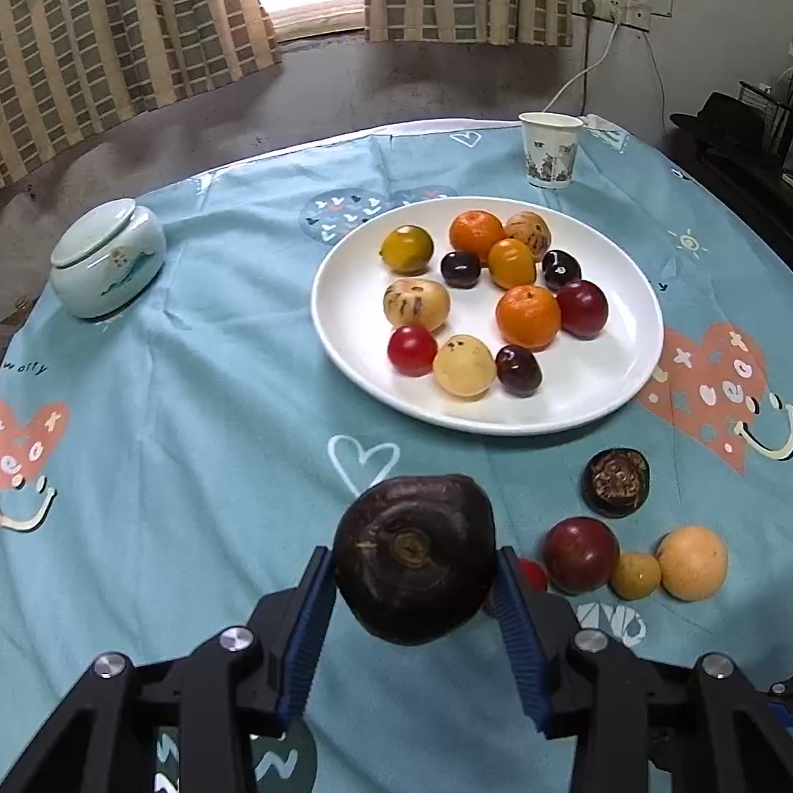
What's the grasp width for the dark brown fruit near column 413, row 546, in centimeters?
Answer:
4.3 centimeters
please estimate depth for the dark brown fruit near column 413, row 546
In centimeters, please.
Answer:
11.0 centimeters
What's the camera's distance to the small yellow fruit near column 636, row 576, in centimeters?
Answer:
19.8 centimeters
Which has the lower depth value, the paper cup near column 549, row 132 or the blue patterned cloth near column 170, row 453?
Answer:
the blue patterned cloth
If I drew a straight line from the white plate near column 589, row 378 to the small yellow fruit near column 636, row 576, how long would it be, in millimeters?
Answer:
137 millimeters
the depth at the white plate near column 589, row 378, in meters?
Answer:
0.278 meters
